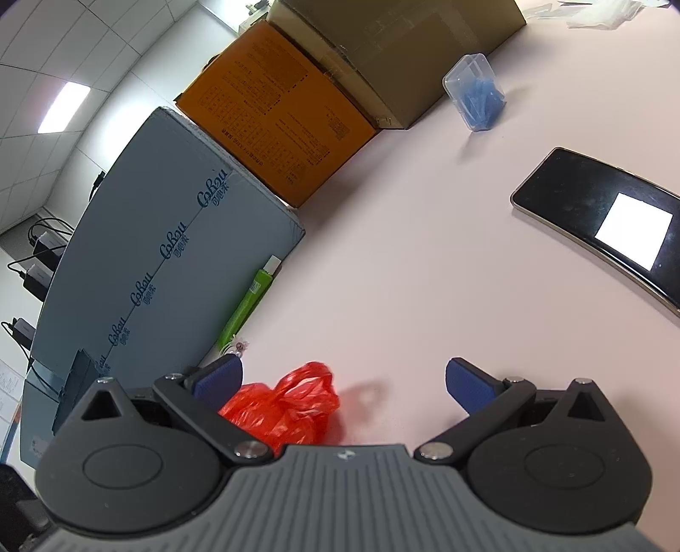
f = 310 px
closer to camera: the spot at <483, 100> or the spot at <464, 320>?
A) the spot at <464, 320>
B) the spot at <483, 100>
A) the spot at <464, 320>
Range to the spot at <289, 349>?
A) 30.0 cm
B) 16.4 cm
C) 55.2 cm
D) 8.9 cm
A) 30.0 cm
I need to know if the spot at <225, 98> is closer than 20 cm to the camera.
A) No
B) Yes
A) No
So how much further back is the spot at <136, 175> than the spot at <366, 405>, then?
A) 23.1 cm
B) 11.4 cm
B) 11.4 cm
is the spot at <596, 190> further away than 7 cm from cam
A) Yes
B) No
A) Yes
